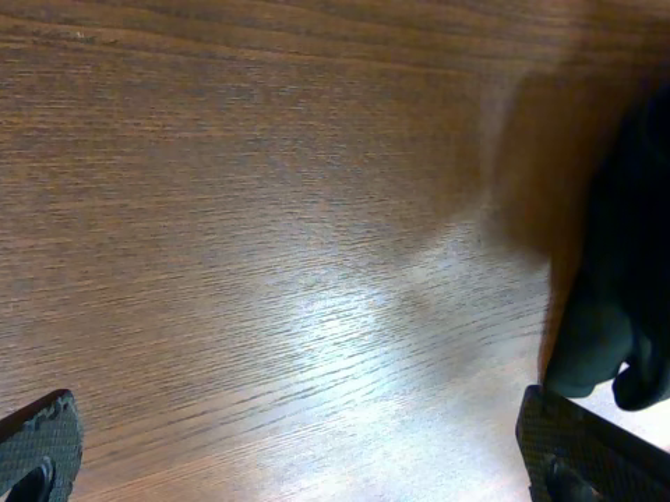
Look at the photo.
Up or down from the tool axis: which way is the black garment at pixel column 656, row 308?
down
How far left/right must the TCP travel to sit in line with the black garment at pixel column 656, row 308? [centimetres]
right: 19.5
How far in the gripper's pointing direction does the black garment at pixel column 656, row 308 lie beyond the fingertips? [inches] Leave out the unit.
5.4
